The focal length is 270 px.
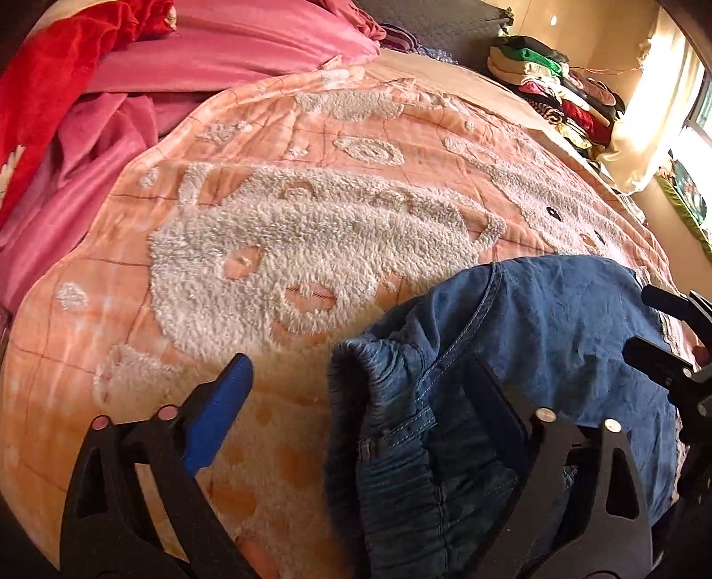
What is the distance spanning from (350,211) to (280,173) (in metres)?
0.062

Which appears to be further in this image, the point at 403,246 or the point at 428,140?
the point at 428,140

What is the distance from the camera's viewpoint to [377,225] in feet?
0.576

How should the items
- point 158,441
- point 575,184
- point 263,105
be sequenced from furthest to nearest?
point 575,184
point 263,105
point 158,441

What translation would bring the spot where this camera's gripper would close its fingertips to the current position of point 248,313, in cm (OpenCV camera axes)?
(-5.7, -1.9, 0.9)

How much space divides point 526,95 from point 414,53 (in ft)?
2.285

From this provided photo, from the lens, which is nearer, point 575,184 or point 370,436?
point 370,436

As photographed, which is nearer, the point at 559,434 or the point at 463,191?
the point at 559,434

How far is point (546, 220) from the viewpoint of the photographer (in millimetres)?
239

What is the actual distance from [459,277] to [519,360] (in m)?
0.061

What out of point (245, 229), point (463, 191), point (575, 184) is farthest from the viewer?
point (575, 184)

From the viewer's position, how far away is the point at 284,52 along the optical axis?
12.74 inches

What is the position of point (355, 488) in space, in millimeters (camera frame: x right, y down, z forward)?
(0, 82, 88)

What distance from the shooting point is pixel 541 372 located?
128 millimetres

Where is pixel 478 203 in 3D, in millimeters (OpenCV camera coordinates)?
(110, -73, 222)

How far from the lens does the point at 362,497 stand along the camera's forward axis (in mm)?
83

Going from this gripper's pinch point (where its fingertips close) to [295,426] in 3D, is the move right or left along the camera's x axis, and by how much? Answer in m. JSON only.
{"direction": "left", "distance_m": 0.027}

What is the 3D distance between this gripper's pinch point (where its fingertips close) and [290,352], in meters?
0.033

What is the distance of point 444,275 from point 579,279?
0.147 metres

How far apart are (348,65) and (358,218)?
52.3 cm

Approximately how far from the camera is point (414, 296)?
163 mm

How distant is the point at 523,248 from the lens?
20.6 cm

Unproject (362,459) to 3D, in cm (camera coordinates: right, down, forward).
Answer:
(0.3, 6.6, 8.8)

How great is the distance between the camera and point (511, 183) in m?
0.280

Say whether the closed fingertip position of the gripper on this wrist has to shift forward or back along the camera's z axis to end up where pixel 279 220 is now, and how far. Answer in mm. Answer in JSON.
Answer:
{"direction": "forward", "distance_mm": 34}

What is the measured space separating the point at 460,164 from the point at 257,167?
0.733 ft

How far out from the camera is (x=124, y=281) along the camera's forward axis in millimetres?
125
